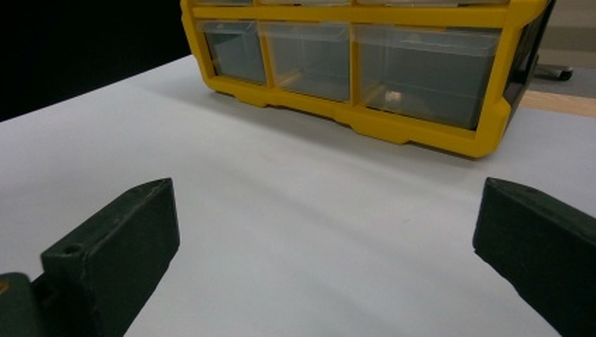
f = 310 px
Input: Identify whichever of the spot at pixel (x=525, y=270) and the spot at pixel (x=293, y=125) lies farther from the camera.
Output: the spot at pixel (x=293, y=125)
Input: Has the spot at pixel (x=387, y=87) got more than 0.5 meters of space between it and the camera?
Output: no
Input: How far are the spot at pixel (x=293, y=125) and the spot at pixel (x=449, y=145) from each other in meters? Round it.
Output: 0.17 meters
